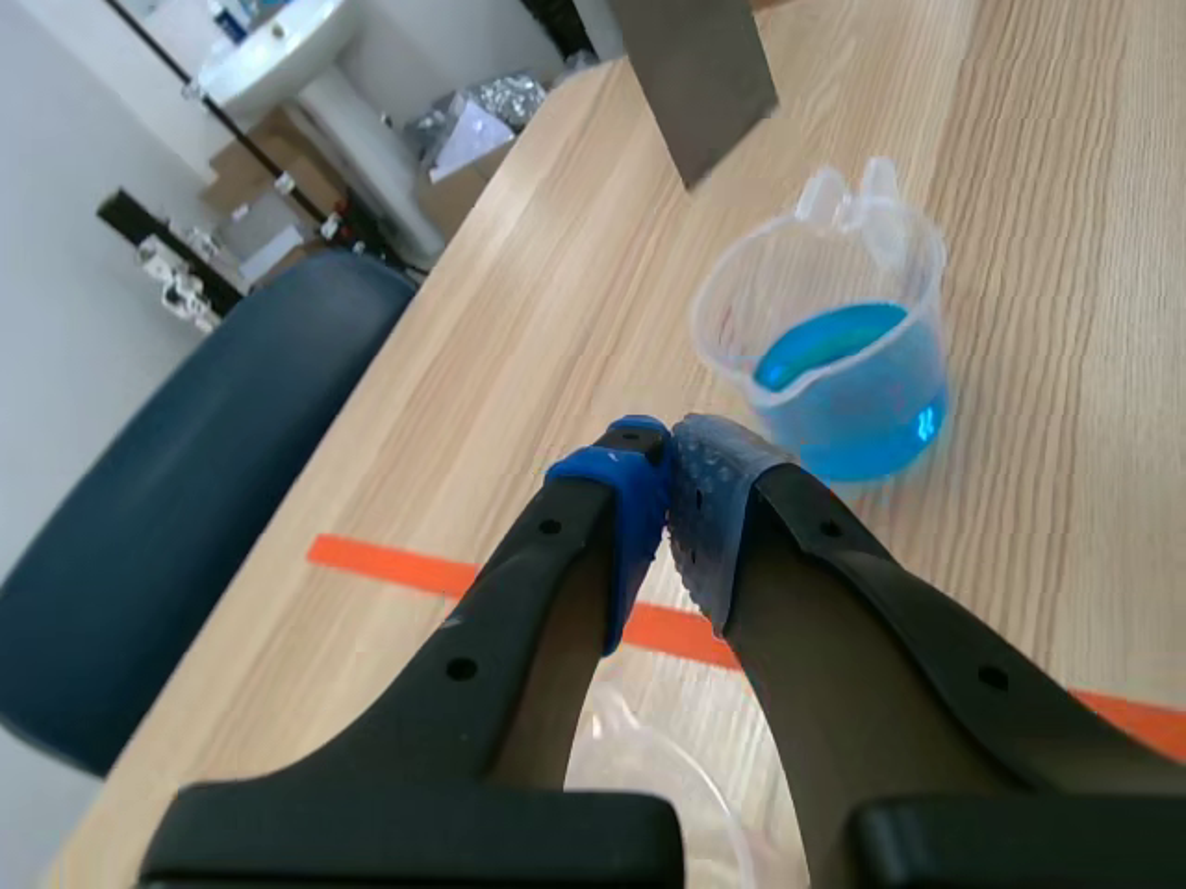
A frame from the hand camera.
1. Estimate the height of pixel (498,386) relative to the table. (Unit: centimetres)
It's 0.0 cm up.
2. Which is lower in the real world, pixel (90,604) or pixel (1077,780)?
Pixel (90,604) is lower.
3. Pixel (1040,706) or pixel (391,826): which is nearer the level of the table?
Pixel (1040,706) is lower.
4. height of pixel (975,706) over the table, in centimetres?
Its height is 19.9 cm.
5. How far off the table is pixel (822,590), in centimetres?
Its height is 18.9 cm.
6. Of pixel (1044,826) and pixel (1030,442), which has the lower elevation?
It's pixel (1030,442).
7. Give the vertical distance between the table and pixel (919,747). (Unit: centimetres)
Its height is 19.4 cm.
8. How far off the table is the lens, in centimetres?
The camera is at 26.7 cm.
